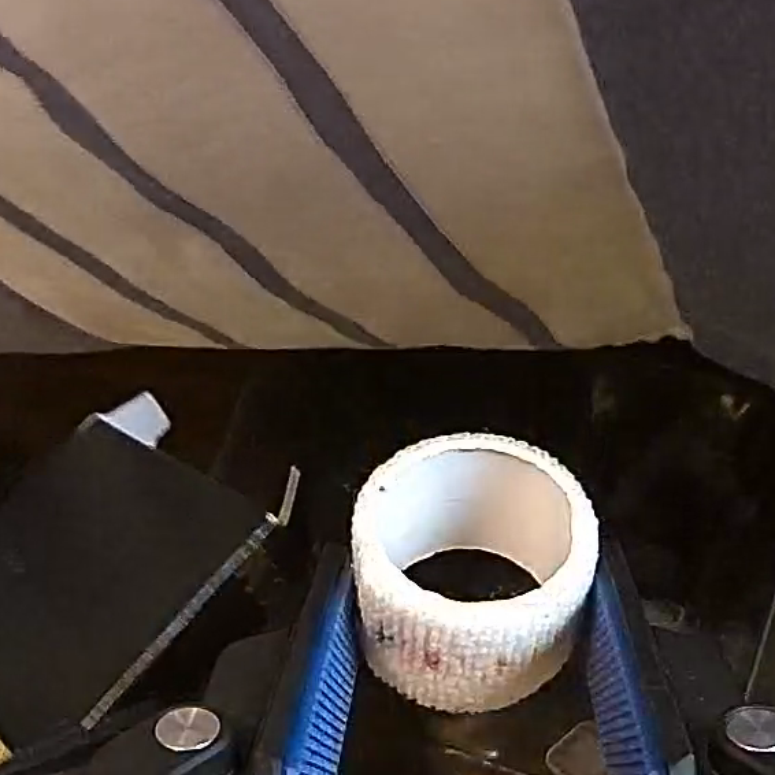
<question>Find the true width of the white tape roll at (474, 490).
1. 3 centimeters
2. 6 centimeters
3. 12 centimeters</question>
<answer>1</answer>
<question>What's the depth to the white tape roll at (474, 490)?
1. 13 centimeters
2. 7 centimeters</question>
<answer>1</answer>
